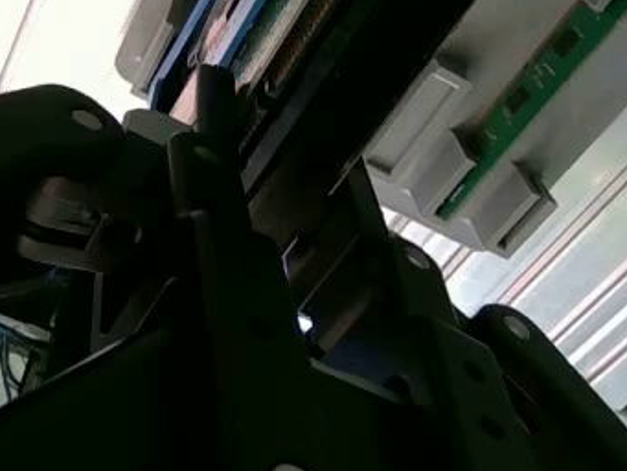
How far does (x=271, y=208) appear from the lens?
140 mm

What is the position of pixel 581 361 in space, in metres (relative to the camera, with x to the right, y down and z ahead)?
(0.150, 0.070, 0.437)

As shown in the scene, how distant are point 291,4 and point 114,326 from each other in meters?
0.08

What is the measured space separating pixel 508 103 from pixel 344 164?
0.20 meters

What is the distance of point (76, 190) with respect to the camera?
0.10 metres

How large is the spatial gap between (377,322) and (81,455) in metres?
0.06

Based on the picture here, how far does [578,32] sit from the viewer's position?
0.30 metres

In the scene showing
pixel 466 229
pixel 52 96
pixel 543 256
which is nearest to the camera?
pixel 52 96

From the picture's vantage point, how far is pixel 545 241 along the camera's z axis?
0.39 m

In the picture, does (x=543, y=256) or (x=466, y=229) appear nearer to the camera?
(x=466, y=229)

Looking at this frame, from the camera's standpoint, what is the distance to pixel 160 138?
0.412ft

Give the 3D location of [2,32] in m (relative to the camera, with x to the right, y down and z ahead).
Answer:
(-0.135, -0.088, 0.298)

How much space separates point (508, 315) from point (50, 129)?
0.08m

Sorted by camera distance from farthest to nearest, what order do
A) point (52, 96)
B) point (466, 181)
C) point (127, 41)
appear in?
1. point (466, 181)
2. point (127, 41)
3. point (52, 96)

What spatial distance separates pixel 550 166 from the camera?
13.86 inches

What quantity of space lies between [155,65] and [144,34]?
14 millimetres

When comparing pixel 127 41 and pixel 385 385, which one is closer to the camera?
pixel 385 385

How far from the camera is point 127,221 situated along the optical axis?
10.9cm

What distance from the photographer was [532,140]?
13.52 inches

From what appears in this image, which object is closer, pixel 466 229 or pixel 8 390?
pixel 466 229

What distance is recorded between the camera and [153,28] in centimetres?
29.3

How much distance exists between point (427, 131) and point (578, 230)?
108mm

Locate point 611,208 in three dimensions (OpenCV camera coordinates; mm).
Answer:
(144, -14, 377)
